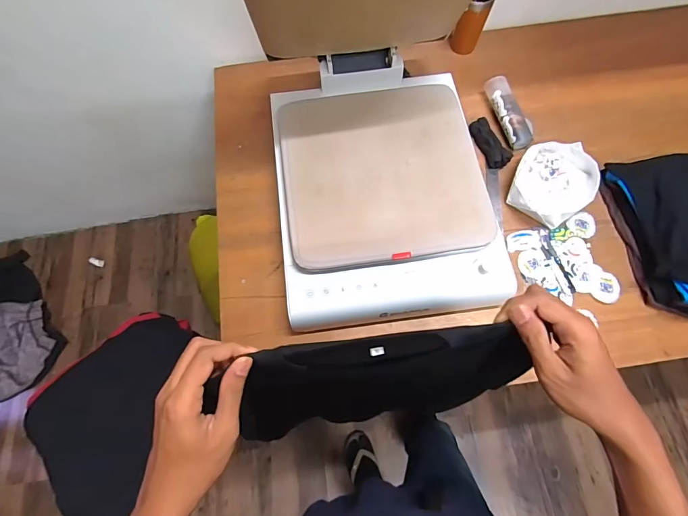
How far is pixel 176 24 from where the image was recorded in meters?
1.748

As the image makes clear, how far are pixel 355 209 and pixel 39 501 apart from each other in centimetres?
155.4

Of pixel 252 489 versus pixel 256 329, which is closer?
pixel 256 329

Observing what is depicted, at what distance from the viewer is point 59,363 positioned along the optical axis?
4.983ft

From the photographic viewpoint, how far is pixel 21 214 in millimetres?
1618

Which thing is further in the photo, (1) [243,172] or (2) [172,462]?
(1) [243,172]

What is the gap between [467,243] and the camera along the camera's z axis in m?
0.712

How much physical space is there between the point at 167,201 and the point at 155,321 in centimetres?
111.4

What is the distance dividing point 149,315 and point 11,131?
1163 millimetres

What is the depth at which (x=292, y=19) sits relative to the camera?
2.460 feet

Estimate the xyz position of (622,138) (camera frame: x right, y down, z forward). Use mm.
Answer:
(673, -290, 915)

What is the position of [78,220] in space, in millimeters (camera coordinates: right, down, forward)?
(-1233, -174, 1759)

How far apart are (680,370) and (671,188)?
1.060 m

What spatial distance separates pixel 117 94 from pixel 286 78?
3.828 feet

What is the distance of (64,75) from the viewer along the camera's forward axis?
61.25 inches

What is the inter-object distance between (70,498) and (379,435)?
3.007 ft

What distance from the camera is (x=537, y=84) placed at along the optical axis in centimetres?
94.1

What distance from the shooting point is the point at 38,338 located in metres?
1.548

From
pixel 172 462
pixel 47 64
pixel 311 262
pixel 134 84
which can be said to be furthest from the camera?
pixel 134 84

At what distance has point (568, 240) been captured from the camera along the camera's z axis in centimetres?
78.9

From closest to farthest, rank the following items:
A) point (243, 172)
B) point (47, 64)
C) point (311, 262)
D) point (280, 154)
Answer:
point (311, 262) → point (280, 154) → point (243, 172) → point (47, 64)

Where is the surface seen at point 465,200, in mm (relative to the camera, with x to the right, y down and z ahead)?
(234, -112, 731)
